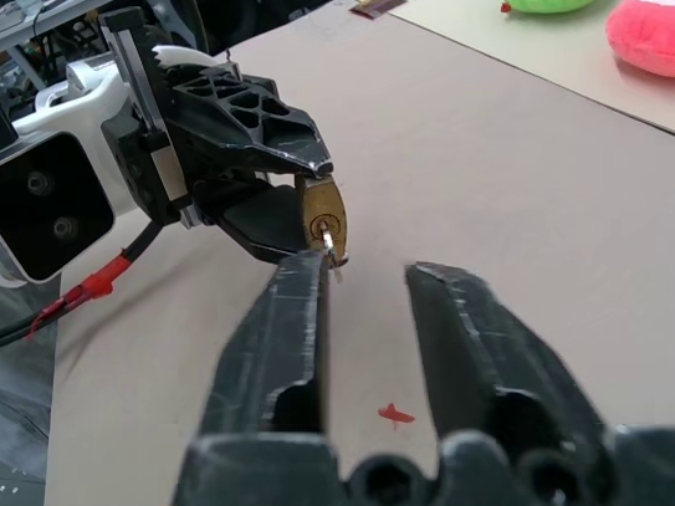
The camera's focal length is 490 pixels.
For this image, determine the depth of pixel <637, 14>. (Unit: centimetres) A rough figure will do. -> Approx. 29 cm
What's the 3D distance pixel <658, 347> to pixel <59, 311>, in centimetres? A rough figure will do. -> Approx. 32 cm
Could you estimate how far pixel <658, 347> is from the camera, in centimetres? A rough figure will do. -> Approx. 21 cm
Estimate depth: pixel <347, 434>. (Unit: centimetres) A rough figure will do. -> Approx. 22 cm
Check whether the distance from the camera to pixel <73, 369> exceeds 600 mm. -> No
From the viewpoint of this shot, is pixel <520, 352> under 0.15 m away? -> Yes
